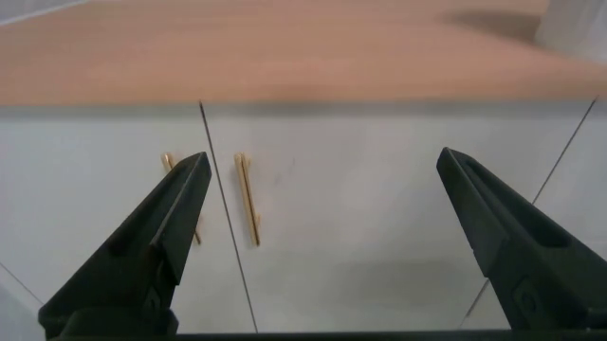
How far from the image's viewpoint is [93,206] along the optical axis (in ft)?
1.330

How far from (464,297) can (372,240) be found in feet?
0.805

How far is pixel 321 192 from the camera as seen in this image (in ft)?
1.233

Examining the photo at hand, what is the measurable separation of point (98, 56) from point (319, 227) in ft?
1.192

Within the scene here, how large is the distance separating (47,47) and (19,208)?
0.756 ft

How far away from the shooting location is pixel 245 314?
60.1 cm

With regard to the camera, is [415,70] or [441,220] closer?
[415,70]

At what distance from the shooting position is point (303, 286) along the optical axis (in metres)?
0.523

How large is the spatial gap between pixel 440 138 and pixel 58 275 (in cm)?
64.2

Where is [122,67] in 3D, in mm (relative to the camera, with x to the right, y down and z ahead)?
(-202, -120, 340)

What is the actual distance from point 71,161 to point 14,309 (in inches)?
17.04

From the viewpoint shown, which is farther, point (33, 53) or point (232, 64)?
point (33, 53)

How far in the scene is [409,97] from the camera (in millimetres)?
283

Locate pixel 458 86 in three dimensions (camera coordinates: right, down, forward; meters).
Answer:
(0.143, -0.080, 0.277)

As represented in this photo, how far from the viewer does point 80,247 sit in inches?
18.42

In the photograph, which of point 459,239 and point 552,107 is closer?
point 552,107

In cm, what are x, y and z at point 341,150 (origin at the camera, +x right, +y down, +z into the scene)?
(4.3, -2.6, 33.4)

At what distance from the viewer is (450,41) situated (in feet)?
1.273

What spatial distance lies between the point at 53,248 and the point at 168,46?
36.4 centimetres

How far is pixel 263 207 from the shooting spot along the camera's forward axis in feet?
1.302

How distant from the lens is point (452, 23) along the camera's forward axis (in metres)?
0.489
